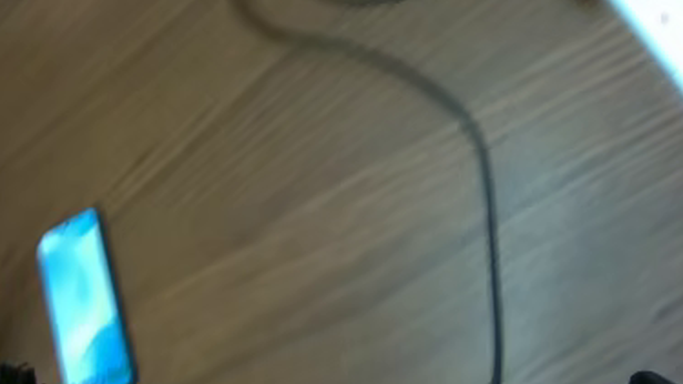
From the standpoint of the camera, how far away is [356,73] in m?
0.44

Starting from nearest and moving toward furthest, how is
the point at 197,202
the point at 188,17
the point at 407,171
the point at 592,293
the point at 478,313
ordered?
the point at 592,293, the point at 478,313, the point at 407,171, the point at 197,202, the point at 188,17

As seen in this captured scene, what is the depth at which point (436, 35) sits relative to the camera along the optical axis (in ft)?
1.37

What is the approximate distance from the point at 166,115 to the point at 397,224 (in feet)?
0.76

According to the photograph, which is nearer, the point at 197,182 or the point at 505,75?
the point at 505,75

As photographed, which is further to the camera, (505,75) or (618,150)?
(505,75)

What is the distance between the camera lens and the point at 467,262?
15.19 inches

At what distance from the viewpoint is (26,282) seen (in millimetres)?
551

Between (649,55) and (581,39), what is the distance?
41 millimetres

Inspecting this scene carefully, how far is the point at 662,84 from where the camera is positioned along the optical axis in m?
0.35

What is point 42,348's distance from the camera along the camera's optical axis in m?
0.53

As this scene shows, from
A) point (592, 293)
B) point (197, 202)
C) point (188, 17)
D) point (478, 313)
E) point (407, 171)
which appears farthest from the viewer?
point (188, 17)

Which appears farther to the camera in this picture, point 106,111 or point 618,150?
point 106,111

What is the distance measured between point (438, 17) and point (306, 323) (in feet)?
0.78

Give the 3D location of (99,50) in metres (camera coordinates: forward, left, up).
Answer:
(0.556, 0.230, 0.135)

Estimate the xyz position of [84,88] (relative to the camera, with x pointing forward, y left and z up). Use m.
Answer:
(0.556, 0.244, 0.099)

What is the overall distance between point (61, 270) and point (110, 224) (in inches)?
2.44

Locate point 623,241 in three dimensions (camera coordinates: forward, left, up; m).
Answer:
(0.349, -0.166, -0.029)

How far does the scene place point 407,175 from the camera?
0.41 meters

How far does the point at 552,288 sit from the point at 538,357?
4.3cm

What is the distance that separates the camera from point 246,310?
0.45m

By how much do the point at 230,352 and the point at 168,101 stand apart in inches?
8.66

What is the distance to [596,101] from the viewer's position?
14.43 inches
